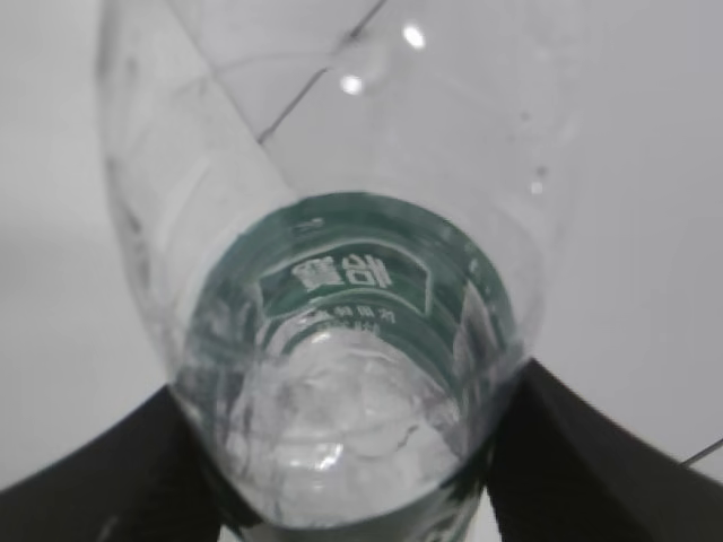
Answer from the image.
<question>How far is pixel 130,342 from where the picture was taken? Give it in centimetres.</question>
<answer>26.2 cm</answer>
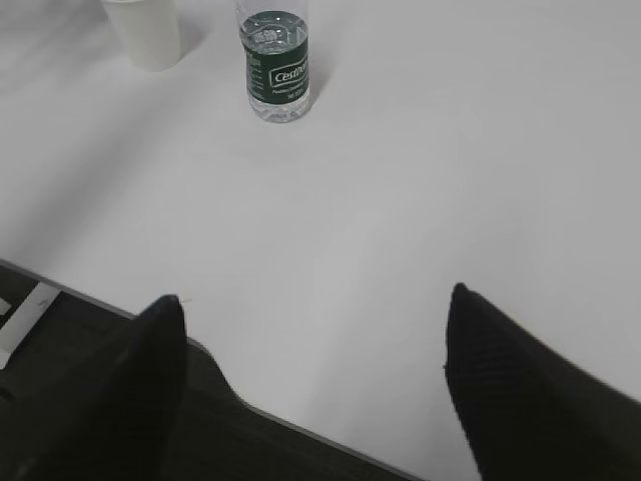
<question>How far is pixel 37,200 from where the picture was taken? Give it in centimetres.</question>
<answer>41.4 cm</answer>
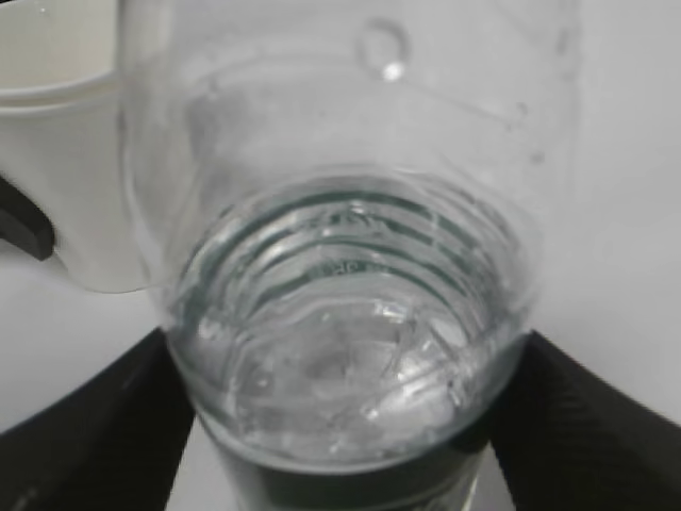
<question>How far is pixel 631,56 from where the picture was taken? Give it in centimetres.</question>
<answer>31.9 cm</answer>
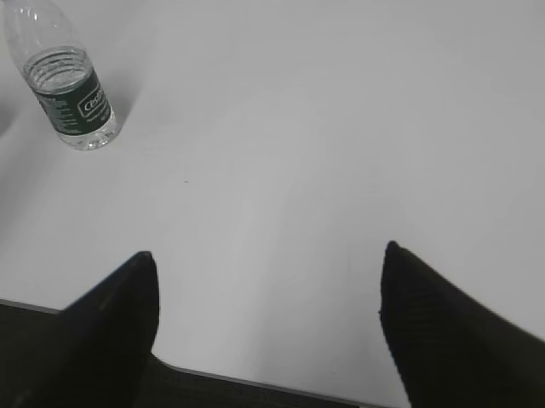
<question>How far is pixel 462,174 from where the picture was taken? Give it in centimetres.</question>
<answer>40.8 cm</answer>
